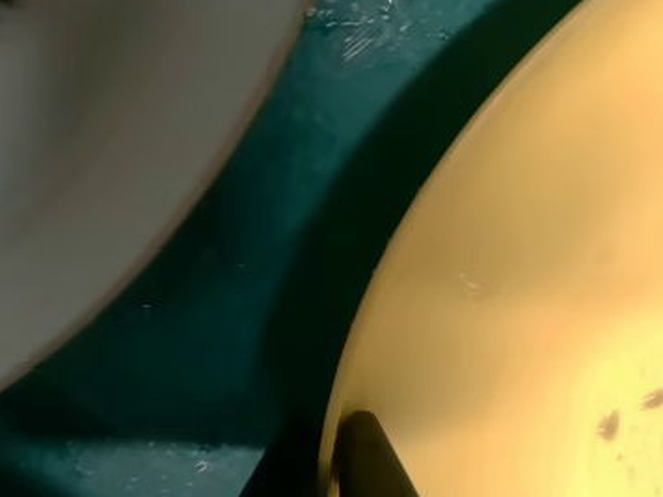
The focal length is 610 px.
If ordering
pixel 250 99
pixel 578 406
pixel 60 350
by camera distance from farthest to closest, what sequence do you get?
1. pixel 578 406
2. pixel 60 350
3. pixel 250 99

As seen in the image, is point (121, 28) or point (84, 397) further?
point (84, 397)

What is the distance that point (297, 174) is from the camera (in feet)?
0.287

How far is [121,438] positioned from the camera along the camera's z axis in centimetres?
9.5

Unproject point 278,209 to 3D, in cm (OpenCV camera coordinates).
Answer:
(-0.8, -0.6, 8.8)

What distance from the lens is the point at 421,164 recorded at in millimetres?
90

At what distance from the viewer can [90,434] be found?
0.094 meters

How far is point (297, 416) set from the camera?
0.099 metres

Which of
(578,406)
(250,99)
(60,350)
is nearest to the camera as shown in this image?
(250,99)

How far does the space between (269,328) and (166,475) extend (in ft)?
0.099

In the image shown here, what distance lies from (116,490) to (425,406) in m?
0.052

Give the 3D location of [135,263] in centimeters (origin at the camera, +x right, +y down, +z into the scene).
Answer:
(-2.1, 0.2, 6.6)

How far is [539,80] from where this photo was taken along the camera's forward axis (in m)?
0.089

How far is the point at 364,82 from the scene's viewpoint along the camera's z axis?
8.5 centimetres

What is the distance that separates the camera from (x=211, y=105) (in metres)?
0.064

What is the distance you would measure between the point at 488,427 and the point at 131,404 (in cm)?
6.0

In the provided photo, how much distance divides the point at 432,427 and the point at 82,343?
0.057m

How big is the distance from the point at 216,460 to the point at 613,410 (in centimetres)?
7.1

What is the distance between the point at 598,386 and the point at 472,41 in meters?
0.065

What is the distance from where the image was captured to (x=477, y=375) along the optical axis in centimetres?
10.2

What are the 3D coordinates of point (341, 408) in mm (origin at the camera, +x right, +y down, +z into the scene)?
(2, 24, 93)

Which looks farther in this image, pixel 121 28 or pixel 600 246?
pixel 600 246

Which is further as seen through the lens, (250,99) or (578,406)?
(578,406)
